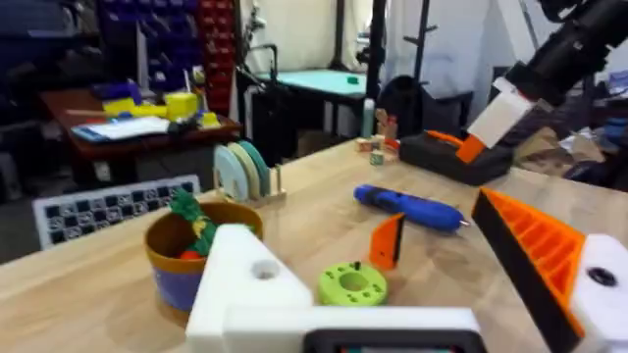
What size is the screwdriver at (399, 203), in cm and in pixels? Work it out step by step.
Actual span ≈ 21.2 cm
Edge pixels: (354, 190), (467, 224)
Span in pixels = sqrt((467 - 354)^2 + (224 - 190)^2) = 118 px
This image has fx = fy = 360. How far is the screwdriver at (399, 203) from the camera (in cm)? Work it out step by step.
Depth = focal length * actual span / span in pixels = 360 * 21.2 / 118 = 64.7 cm
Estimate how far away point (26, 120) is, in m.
3.148
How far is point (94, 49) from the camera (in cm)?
348.7
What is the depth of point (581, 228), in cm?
63.3
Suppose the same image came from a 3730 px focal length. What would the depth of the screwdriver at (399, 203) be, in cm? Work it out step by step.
Depth = focal length * actual span / span in pixels = 3730 * 21.2 / 118 = 670.1 cm
